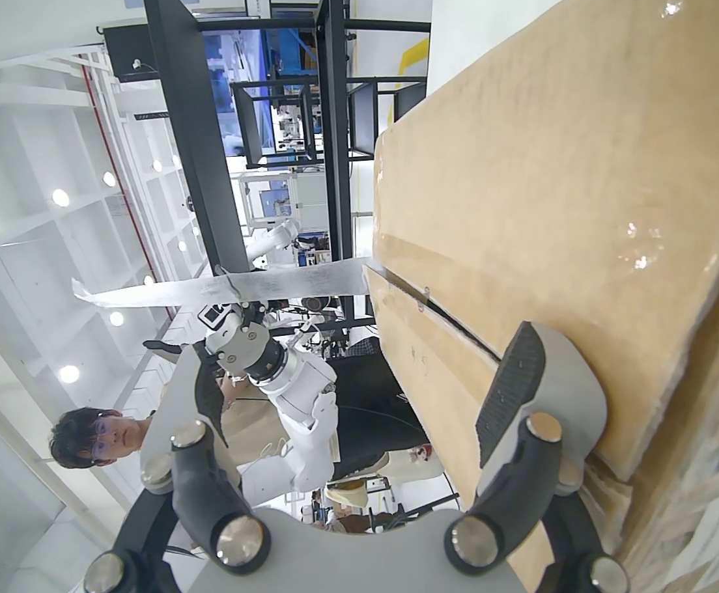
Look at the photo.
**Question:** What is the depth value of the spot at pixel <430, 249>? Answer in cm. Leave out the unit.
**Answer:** 17.8

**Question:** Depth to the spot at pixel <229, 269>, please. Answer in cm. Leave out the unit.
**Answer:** 84.5

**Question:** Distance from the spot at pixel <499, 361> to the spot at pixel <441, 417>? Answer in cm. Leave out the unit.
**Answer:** 8.9

